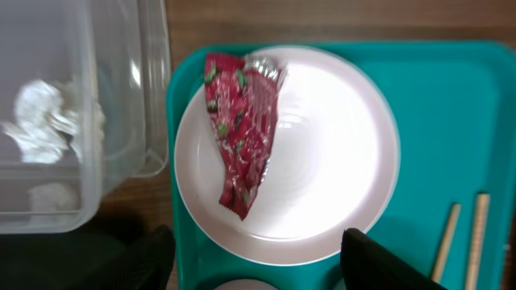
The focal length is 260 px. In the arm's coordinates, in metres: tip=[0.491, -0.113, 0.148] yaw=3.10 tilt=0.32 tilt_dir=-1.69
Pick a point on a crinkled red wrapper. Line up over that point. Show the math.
Crinkled red wrapper: pixel (243, 91)
Going straight down, the gripper lands at: (254, 167)
Gap right in the picture: about -0.008 m
Gap up in the picture: about 0.060 m
Picture right, in the arm's axes = (cos(yaw), sin(yaw)) = (cos(3.10), sin(3.10)) = (-0.999, 0.042)
Picture up, in the arm's axes = (-sin(yaw), cos(yaw)) = (-0.042, -0.999)
Move = gap right * picture right + gap up * picture up = -0.008 * (-0.999, 0.042) + 0.060 * (-0.042, -0.999) = (0.005, -0.060) m
Target = tip + move = (0.491, -0.113) + (0.005, -0.060) = (0.496, -0.173) m
Length of the move = sqrt(0.005^2 + (-0.060)^2) = 0.060 m
Lined up to begin with (within 0.02 m)? 0.060 >= 0.02, so no
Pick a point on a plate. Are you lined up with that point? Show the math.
Plate: pixel (326, 188)
Going straight down, the gripper lands at: (254, 167)
Gap right in the picture: about 0.067 m
Gap up in the picture: about -0.024 m
Picture right, in the arm's axes = (cos(yaw), sin(yaw)) = (cos(3.10), sin(3.10)) = (-0.999, 0.042)
Picture up, in the arm's axes = (-sin(yaw), cos(yaw)) = (-0.042, -0.999)
Move = gap right * picture right + gap up * picture up = 0.067 * (-0.999, 0.042) + (-0.024) * (-0.042, -0.999) = (-0.066, 0.027) m
Target = tip + move = (0.491, -0.113) + (-0.066, 0.027) = (0.425, -0.086) m
Length of the move = sqrt((-0.066)^2 + 0.027^2) = 0.071 m
Lined up (within 0.02 m)? 0.071 >= 0.02, so no
